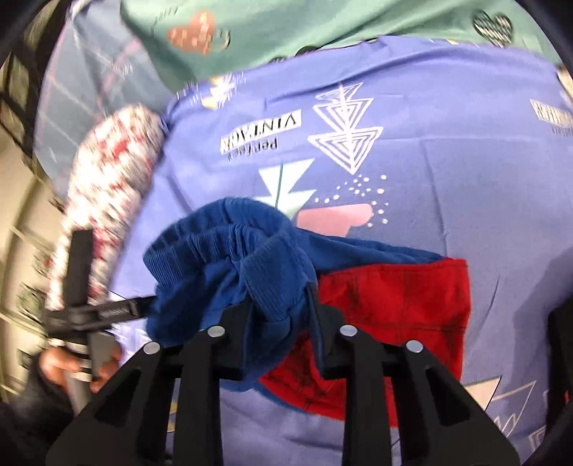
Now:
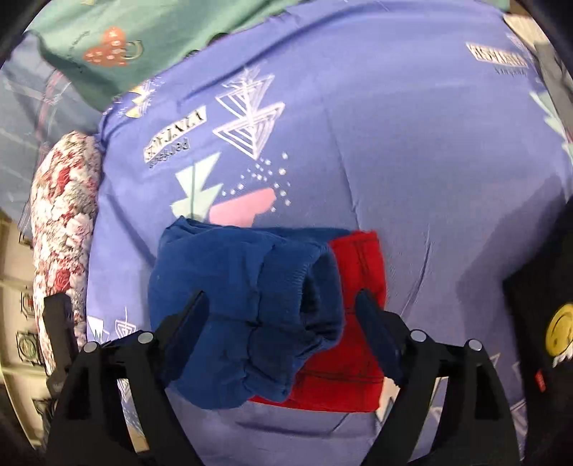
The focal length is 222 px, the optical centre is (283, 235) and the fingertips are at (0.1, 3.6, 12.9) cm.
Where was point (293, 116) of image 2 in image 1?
[391, 141]
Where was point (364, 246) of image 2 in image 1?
[458, 271]
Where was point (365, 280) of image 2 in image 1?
[456, 302]
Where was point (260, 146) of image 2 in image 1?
[358, 162]
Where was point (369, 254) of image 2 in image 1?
[461, 278]
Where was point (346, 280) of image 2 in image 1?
[441, 300]
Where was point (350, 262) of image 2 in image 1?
[446, 284]
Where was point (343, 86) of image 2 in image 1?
[439, 124]
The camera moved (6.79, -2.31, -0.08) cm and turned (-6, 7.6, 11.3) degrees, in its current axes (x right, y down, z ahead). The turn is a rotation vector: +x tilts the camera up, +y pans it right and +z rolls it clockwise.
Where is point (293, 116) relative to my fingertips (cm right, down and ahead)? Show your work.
In image 1: (391, 141)
Lens distortion: too large to triangulate
Depth ≈ 24.8 cm
Right of the camera ≈ 1.3 cm
Down from the camera ≈ -14.8 cm
Offset = (right, down, depth) - fingertips = (1.3, -14.8, 24.8) - (0.1, 3.6, 12.9) = (1.2, -18.4, 11.9) cm
Between the fingers? no
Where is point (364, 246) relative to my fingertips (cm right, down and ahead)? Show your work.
In image 1: (458, 271)
Lens distortion: too large to triangulate
Depth ≈ 16.4 cm
Right of the camera ≈ 6.3 cm
Down from the camera ≈ 0.9 cm
Offset = (right, down, depth) - fingertips = (6.3, 0.9, 16.4) - (0.1, 3.6, 12.9) = (6.2, -2.7, 3.5) cm
Between the fingers? no
